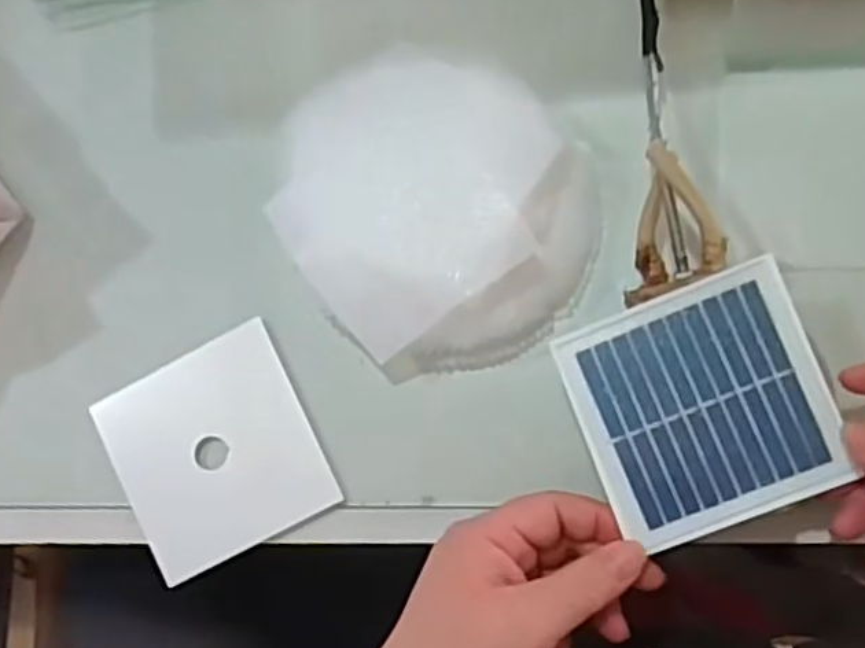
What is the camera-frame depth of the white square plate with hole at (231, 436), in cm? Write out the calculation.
Edge pixels: (168, 363), (261, 544)
Actual size across the view ~ 9.7 cm
Apparent size = sqrt((261 - 168)**2 + (544 - 363)**2) = 203 px
Focal length ~ 910 px
Depth = focal length * actual size / apparent size = 910 * 9.7 / 203 = 43.5 cm
